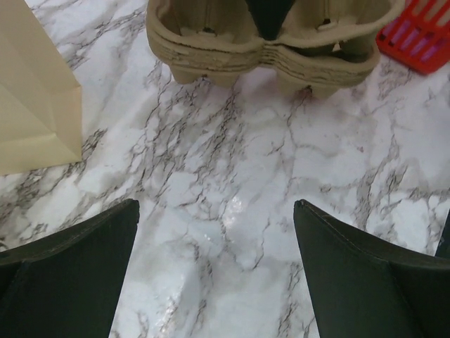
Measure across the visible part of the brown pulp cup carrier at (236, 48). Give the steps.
Real size: about 20.2 cm
Edges: (151, 48), (377, 48)
Size in pixels = 377 - 151 = 226 px
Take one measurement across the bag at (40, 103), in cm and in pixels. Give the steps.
Real size: about 14.6 cm
Edges: (40, 24), (40, 167)
Size in pixels = 167 - 24 = 143 px
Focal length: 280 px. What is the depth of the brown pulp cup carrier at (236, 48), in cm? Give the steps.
Distance = focal length * real size / size in pixels = 280 * 20.2 / 226 = 25.0 cm
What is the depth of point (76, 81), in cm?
34.3
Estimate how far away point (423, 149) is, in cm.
32.1
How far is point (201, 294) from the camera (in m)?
0.259
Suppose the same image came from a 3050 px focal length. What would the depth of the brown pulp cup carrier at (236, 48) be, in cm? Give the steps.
Distance = focal length * real size / size in pixels = 3050 * 20.2 / 226 = 272.6 cm
